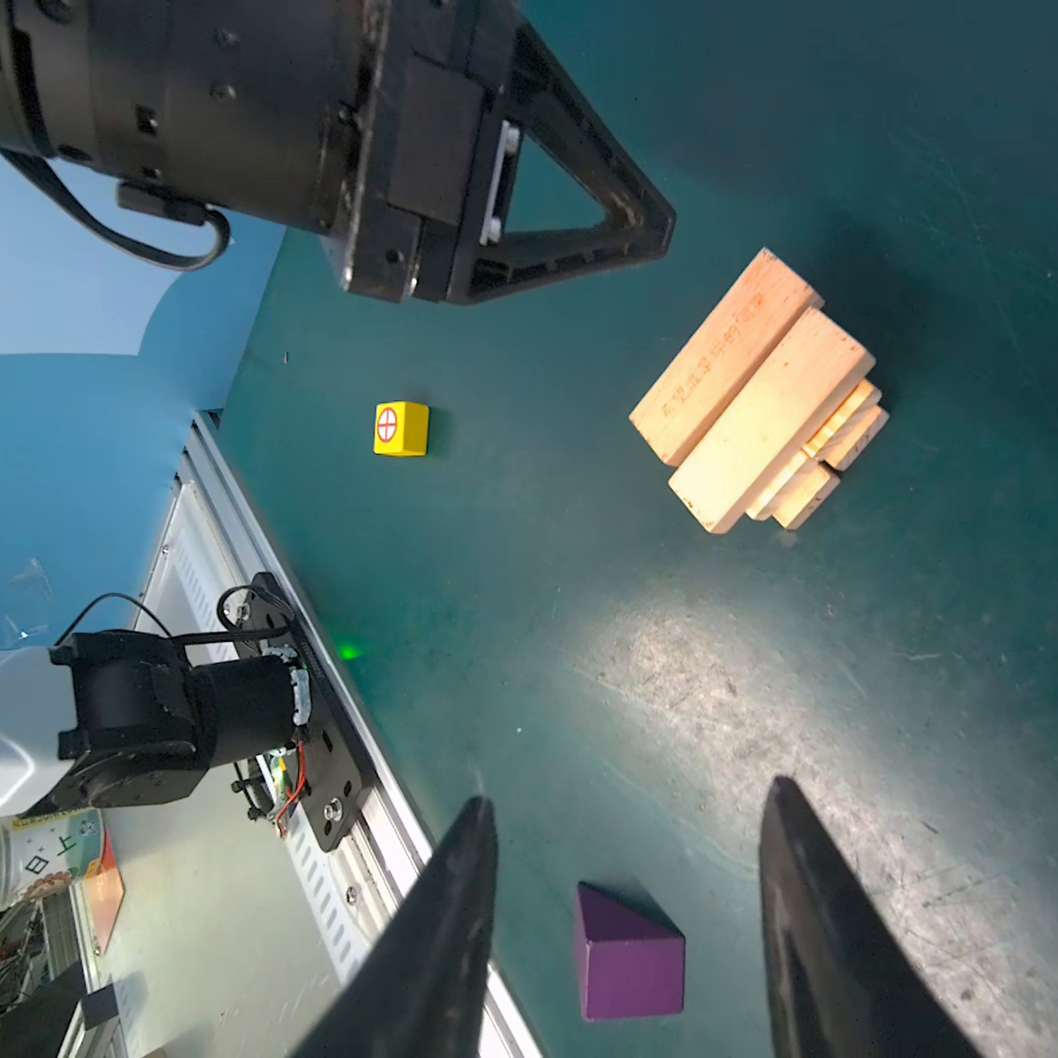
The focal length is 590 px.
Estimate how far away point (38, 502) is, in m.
0.551
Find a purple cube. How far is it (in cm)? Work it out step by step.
Pixel: (629, 953)
Edge pixels: (574, 952), (685, 952)
Span in pixels = 685 - 574 = 111 px
Physical span ≈ 4.6 cm
Depth = focal length * physical span / span in pixels = 590 * 4.6 / 111 = 24.5 cm
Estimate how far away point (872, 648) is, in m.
0.214
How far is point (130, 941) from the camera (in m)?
0.591
